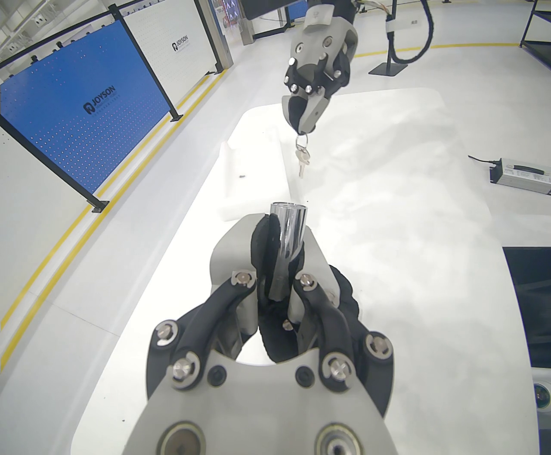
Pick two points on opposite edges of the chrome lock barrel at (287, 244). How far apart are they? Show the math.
True size ≈ 4.9 cm
Endpoints: (287, 294), (288, 202)
Apparent size = √((288 - 287)² + (294 - 202)²) = 92 px
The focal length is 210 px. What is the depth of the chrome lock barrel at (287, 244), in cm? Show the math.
Depth = focal length × true size / apparent size = 210 × 4.9 / 92 = 11.2 cm
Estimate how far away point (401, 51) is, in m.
2.156
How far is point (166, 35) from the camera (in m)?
2.343
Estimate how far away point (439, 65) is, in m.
1.793
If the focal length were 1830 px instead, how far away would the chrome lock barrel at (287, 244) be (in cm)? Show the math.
Depth = focal length × true size / apparent size = 1830 × 4.9 / 92 = 97.5 cm
